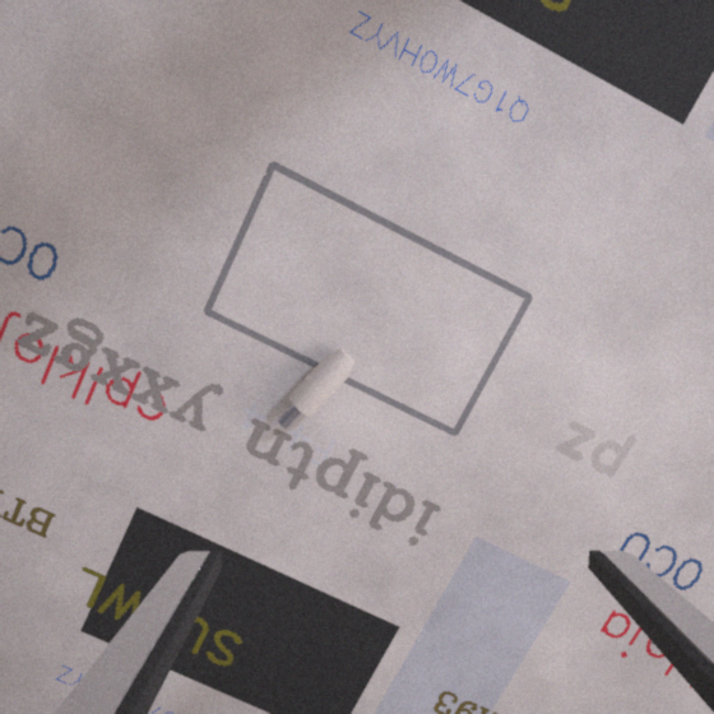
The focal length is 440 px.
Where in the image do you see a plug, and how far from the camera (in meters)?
(318,386), 0.166 meters

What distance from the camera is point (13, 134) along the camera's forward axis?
0.544 ft

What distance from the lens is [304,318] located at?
0.574 ft

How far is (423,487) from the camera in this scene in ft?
0.605

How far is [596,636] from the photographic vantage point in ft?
0.636

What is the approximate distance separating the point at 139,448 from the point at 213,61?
0.154 meters

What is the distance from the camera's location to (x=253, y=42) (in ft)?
0.529

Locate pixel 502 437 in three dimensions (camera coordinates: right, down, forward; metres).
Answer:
(0.061, 0.034, 0.182)

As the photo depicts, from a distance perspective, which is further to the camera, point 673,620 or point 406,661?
point 406,661

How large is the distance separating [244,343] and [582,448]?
5.76 inches

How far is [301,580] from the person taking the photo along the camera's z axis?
19.0cm

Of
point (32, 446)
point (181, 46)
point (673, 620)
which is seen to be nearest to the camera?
point (673, 620)

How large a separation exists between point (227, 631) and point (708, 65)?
0.299 metres

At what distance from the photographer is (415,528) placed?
187mm

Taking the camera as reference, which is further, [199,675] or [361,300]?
[199,675]

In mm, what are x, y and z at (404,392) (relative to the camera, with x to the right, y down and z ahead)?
(20, 14, 179)

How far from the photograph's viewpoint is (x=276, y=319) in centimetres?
17.5

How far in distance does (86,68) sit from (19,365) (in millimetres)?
118
